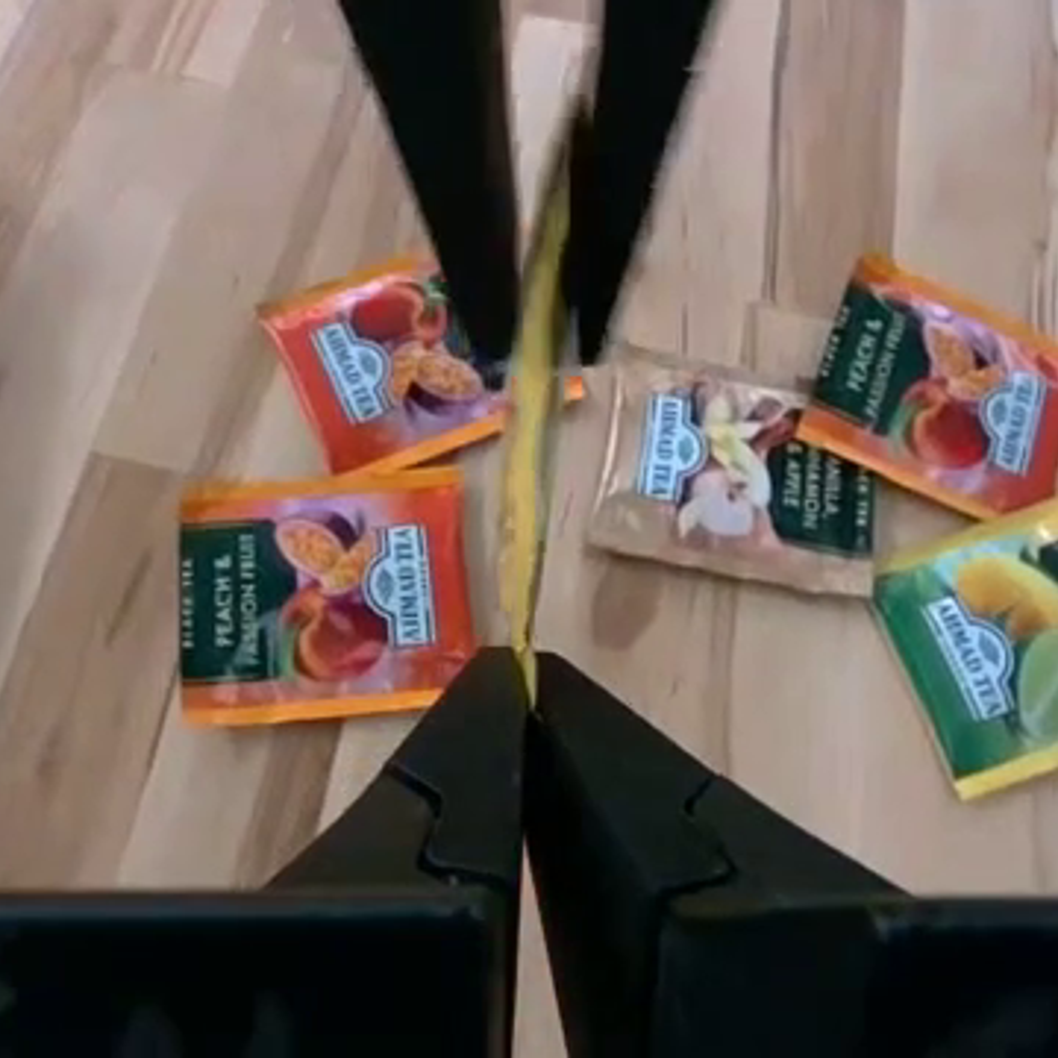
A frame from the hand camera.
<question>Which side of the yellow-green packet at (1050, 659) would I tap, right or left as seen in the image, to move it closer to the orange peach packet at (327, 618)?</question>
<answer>right</answer>
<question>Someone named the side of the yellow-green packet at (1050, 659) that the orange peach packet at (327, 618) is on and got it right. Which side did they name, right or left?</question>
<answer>left</answer>
